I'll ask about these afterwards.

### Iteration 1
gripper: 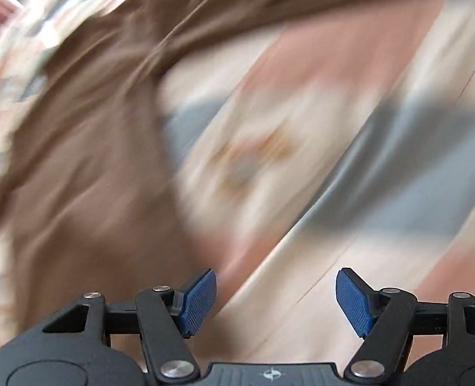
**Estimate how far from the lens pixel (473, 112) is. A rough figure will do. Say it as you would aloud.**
Twenty centimetres.

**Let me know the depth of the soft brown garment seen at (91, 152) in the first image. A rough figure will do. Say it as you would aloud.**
Thirty-seven centimetres.


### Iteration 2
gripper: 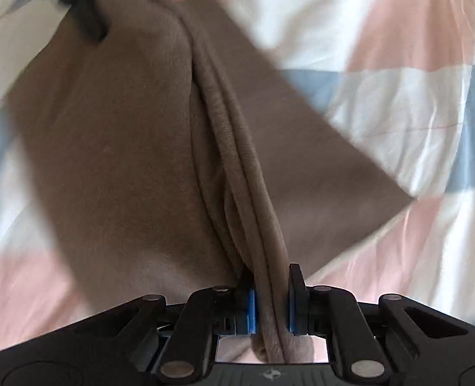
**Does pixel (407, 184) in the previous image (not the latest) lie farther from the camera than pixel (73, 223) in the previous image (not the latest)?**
Nope.

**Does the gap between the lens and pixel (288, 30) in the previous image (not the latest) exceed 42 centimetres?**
Nope.

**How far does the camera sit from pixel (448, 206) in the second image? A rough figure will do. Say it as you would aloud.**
Twenty-four centimetres.

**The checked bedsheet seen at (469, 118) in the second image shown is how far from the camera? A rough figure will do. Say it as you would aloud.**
Twenty-four centimetres.

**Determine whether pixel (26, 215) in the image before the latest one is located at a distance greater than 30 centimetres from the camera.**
Yep.

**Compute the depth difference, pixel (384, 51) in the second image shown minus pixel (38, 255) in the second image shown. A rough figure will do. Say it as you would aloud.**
Four centimetres.

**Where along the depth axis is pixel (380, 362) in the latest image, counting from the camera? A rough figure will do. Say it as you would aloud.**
Five centimetres.

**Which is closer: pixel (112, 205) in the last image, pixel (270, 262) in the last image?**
Pixel (270, 262) in the last image.

